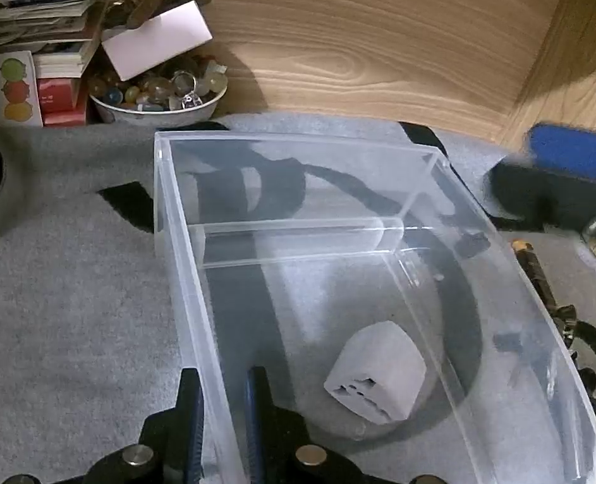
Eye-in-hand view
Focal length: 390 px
Q1. The small grey plug adapter seen at column 377, row 377 — depth (m)?
A1. 0.151 m

Q2. camera to the wooden desk seen at column 415, row 1 distance pls
In m, please.
A2. 0.336 m

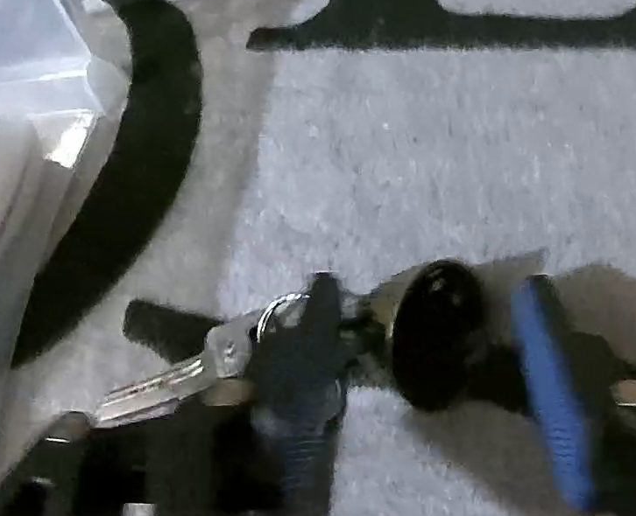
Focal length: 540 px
Q3. The black fob seen at column 441, row 342 — depth (m)?
A3. 0.116 m

Q4. camera to the grey mat seen at column 529, row 123 distance pls
In m, please.
A4. 0.145 m

